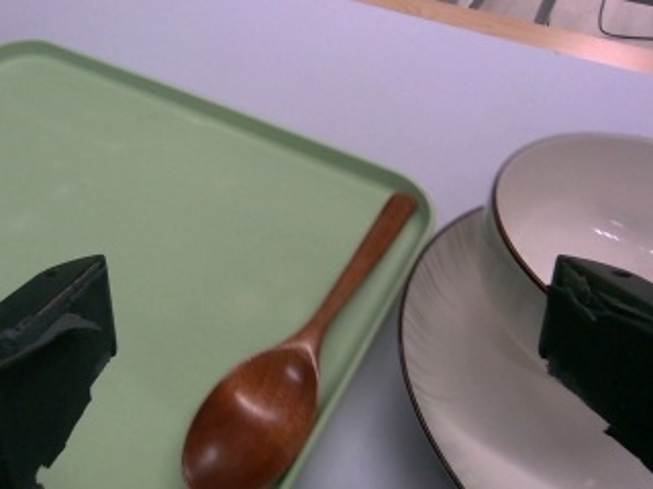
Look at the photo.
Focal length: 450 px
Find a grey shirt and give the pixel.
not in the image
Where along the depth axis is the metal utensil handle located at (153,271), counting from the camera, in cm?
not in frame
